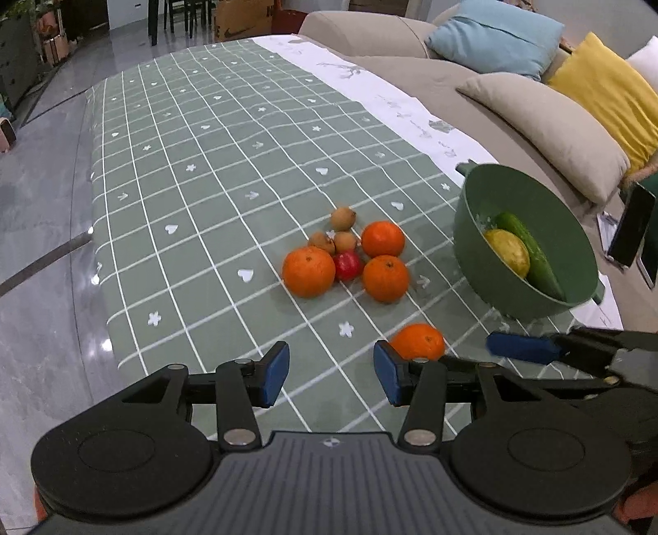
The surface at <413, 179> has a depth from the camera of 39.8 cm.
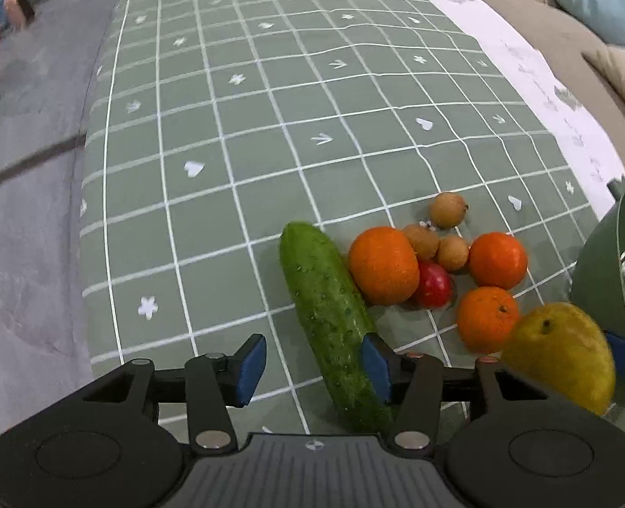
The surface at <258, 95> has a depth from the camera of 26.8 cm.
